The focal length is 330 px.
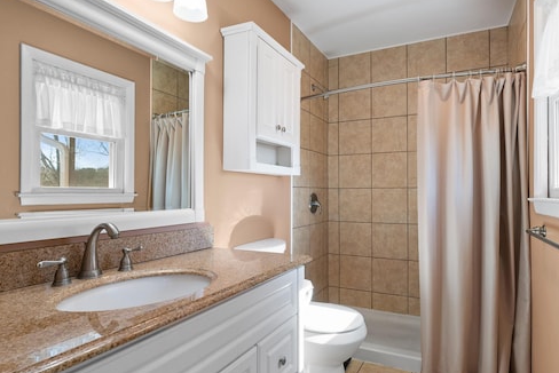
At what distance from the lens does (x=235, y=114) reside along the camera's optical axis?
68.2 inches

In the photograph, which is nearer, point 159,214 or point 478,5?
point 159,214

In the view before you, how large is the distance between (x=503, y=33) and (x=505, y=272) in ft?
5.96

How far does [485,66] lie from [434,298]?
182cm

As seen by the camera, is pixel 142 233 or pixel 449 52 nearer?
pixel 142 233

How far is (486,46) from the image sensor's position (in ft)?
8.02

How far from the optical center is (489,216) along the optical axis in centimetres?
175

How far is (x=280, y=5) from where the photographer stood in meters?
2.29

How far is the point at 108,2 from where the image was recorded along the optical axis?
1.22 m

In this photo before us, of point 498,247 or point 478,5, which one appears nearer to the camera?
point 498,247

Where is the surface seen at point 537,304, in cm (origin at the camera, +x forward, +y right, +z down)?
(155, 132, 61)

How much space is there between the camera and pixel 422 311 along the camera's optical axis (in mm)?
1939

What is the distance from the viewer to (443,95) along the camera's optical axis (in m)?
1.95

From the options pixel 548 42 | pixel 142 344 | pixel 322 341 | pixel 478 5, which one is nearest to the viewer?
pixel 142 344

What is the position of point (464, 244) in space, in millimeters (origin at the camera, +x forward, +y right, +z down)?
(1821, 1083, 339)

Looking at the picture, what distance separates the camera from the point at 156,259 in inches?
55.2

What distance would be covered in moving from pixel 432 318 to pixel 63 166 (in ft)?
6.53

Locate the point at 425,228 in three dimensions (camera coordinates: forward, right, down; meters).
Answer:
(1.94, 0.90, 0.26)

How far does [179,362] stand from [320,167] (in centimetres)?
225

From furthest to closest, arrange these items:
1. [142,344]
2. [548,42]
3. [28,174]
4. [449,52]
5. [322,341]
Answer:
1. [449,52]
2. [322,341]
3. [548,42]
4. [28,174]
5. [142,344]

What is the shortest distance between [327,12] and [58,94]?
73.2 inches

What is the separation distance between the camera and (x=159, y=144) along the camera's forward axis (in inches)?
57.5

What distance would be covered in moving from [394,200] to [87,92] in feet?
7.54
